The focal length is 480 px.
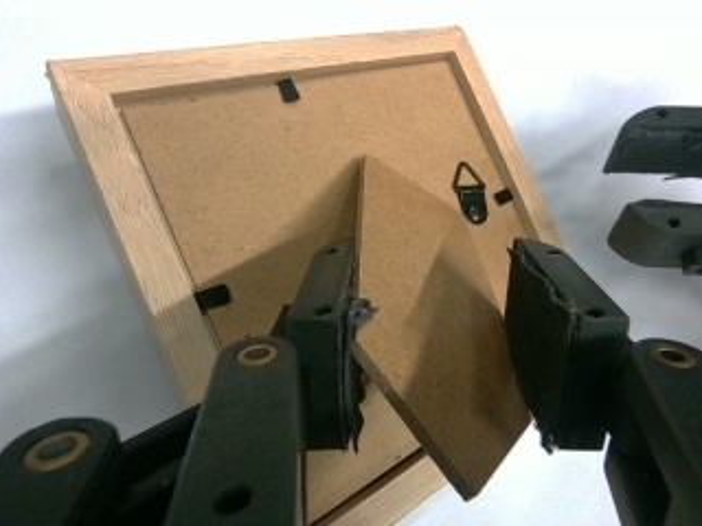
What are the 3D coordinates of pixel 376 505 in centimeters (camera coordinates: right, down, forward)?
(0.6, 5.7, 11.2)

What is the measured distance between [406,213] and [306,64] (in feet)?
0.141

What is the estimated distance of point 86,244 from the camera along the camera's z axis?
12.9 cm

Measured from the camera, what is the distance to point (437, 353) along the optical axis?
0.083m

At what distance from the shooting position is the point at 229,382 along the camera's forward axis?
0.063 metres

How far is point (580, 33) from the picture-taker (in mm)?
248

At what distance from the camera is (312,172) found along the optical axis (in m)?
0.114

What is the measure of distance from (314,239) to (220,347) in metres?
0.031

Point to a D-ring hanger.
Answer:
(470, 185)

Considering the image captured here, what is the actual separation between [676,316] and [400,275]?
7.41 inches

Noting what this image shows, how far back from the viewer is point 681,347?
0.064 meters

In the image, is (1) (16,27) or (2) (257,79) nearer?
(2) (257,79)

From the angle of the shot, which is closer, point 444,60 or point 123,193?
point 123,193

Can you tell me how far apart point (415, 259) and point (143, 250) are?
52 millimetres

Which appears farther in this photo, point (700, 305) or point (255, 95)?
point (700, 305)

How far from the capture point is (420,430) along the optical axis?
0.238 ft

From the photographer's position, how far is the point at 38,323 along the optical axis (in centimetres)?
12.0

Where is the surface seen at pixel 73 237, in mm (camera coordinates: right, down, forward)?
(-71, -6, 129)
